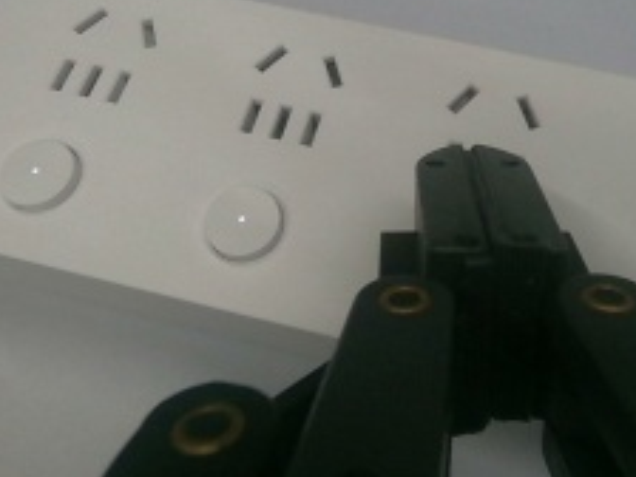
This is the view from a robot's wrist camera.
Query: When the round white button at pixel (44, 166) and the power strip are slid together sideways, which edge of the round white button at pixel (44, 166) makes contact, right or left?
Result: right
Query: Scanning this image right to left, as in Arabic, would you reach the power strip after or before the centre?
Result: after
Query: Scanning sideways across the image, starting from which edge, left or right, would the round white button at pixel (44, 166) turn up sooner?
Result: left
